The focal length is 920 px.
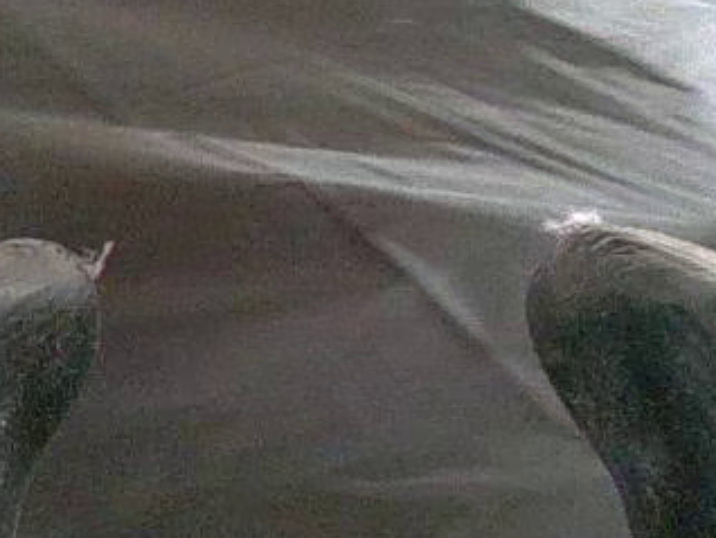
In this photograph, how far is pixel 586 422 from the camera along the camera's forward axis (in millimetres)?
94

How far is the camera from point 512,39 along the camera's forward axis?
47.5 centimetres

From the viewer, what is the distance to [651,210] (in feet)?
1.059

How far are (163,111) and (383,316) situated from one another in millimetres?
166

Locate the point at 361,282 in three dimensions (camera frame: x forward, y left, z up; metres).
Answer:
(0.277, 0.000, -0.004)

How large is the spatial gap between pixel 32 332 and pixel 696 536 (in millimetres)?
58

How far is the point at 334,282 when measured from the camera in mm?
276

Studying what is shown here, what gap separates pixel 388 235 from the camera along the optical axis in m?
0.300

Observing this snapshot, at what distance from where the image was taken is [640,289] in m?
0.082

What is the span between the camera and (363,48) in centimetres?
45.5

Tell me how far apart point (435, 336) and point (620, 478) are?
0.563 feet

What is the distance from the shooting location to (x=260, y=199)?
0.314 meters

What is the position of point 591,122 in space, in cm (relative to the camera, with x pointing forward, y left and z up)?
(38.7, -9.4, 6.0)

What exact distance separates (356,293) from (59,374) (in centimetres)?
19.0

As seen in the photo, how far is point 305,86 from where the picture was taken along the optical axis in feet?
1.349

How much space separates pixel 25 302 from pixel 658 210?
0.278 metres

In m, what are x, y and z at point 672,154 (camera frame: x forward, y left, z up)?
(0.362, -0.118, 0.044)
